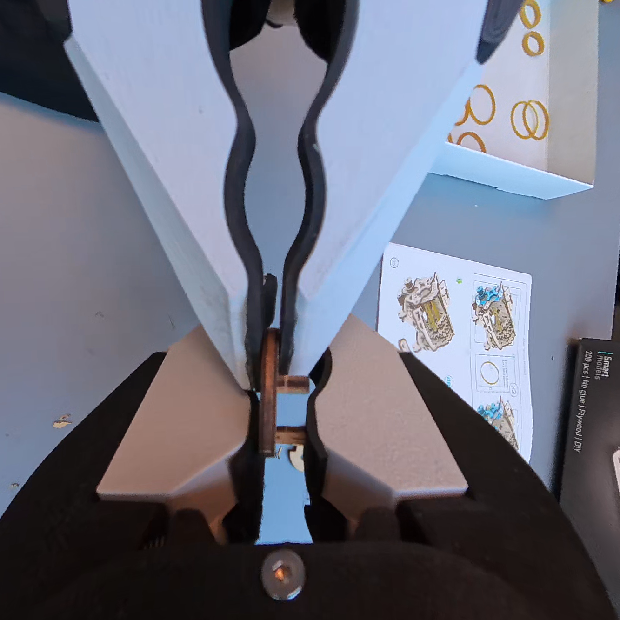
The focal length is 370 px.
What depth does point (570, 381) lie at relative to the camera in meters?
0.32

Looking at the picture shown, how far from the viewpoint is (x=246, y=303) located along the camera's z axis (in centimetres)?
6.4

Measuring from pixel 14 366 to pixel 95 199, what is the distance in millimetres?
77

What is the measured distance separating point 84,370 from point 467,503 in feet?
0.51

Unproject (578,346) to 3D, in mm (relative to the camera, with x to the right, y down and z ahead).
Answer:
(211, 28, 309)

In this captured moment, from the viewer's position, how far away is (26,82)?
0.456 ft

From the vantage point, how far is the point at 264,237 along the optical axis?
196 millimetres

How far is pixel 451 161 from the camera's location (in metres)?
0.23

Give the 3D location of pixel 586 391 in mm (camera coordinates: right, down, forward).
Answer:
(210, 62, 299)

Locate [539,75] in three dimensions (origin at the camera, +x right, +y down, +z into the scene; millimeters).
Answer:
(177, -183, 303)

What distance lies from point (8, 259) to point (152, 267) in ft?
0.18

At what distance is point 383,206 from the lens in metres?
0.06

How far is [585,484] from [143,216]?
0.35m

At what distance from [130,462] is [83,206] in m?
0.13

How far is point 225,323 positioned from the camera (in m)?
0.07

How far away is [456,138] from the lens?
0.856 feet

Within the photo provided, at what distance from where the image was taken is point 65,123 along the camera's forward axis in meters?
0.15

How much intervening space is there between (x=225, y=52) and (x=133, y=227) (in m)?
0.13
